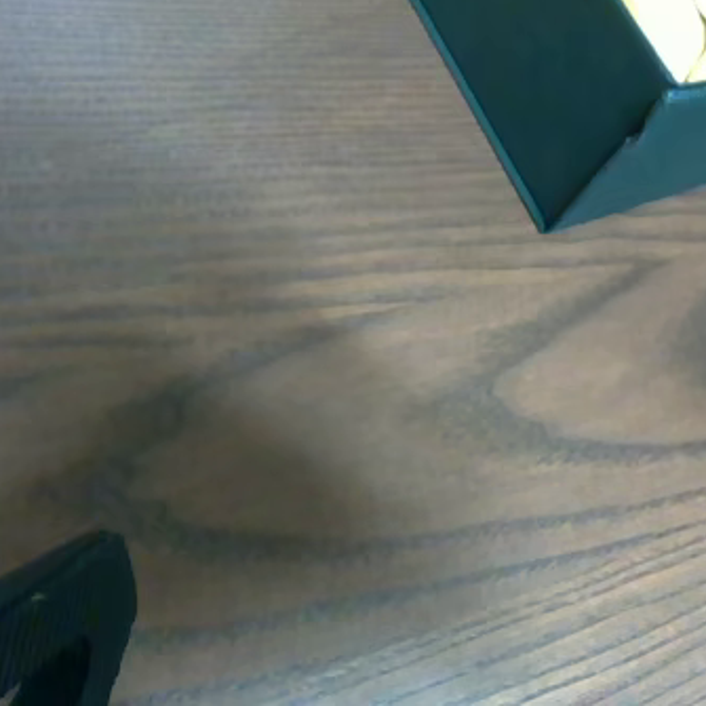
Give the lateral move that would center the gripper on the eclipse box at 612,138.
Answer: Right 5.6 cm.
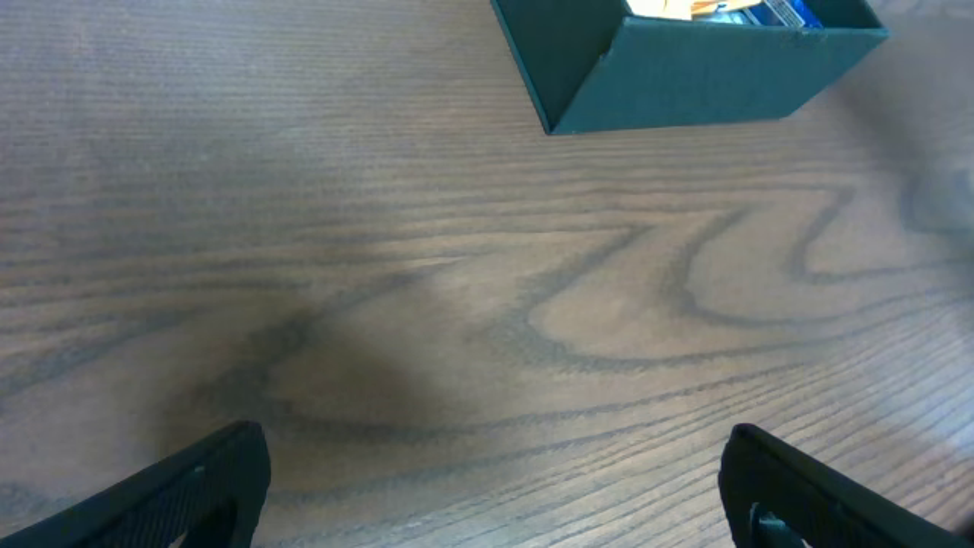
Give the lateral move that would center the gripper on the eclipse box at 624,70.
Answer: Right 6.6 cm.
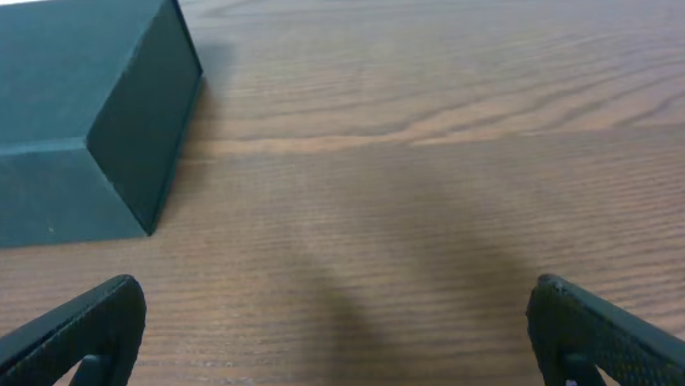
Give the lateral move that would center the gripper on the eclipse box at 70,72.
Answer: Left 15.7 cm.
